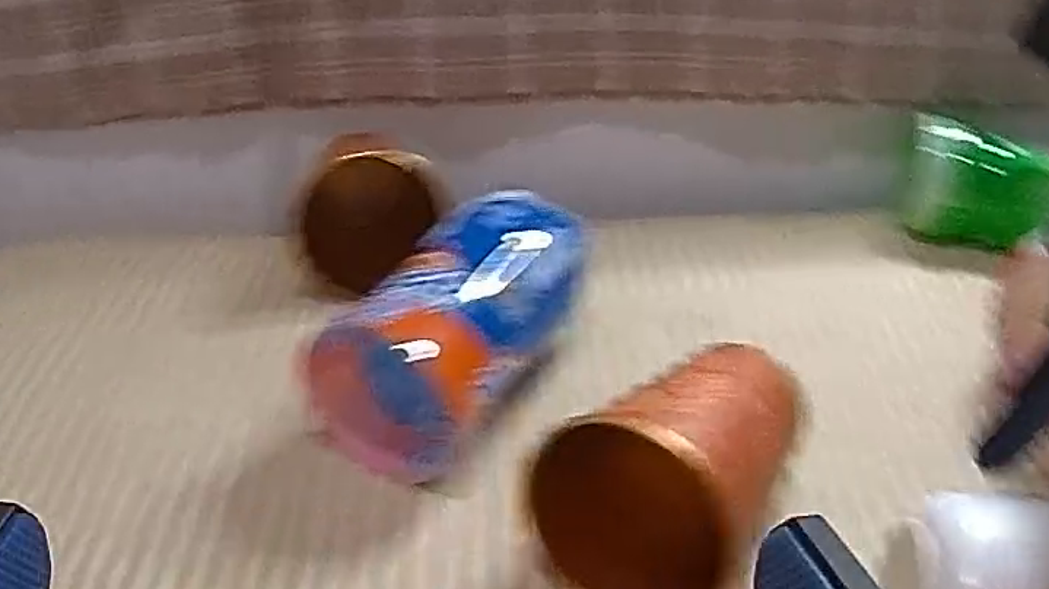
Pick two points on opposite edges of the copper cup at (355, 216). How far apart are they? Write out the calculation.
True size ≈ 7.0 cm
Edges: (312, 272), (407, 152)
Size in pixels = √((407 - 312)² + (272 - 152)²) = 153 px
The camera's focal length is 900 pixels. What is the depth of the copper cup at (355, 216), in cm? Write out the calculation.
Distance = focal length × true size / size in pixels = 900 × 7.0 / 153 = 41.2 cm
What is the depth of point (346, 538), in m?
0.291
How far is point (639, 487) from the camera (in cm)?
28.0
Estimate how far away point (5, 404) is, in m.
0.361
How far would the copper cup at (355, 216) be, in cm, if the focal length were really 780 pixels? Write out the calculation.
Distance = focal length × true size / size in pixels = 780 × 7.0 / 153 = 35.7 cm
